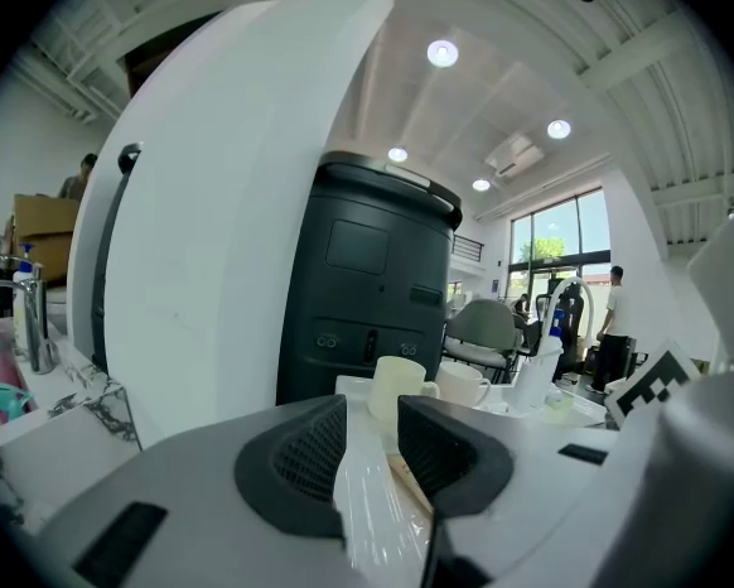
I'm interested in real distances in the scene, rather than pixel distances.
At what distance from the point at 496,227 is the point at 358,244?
733.0cm

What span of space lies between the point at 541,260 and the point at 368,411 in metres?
6.645

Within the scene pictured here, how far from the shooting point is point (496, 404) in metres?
0.357

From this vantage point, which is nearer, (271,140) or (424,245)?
(271,140)

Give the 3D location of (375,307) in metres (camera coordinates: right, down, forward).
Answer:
(0.021, 0.034, 0.492)

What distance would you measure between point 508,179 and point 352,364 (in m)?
6.917

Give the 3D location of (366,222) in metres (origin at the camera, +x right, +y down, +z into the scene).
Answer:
(-0.002, -0.188, 0.486)

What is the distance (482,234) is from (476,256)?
2.963 feet

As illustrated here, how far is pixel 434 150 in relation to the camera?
4.587 m

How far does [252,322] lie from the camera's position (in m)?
0.237

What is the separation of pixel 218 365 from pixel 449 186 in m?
7.021

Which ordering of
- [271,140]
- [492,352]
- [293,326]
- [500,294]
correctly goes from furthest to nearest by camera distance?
1. [500,294]
2. [492,352]
3. [293,326]
4. [271,140]

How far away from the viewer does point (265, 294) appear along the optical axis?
0.885ft

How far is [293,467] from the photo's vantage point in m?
0.057

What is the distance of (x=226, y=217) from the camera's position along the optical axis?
0.500 feet

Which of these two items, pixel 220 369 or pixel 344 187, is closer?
pixel 220 369

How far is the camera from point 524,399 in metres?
0.339

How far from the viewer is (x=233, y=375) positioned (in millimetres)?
192

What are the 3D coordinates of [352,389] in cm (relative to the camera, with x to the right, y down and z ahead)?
(-2.8, 18.0, 33.5)

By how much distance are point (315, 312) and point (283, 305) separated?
0.340 ft

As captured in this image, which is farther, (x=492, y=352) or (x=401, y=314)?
(x=492, y=352)

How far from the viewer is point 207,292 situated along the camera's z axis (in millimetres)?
150

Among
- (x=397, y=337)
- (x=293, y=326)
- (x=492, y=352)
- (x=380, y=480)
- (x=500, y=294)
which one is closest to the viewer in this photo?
(x=380, y=480)
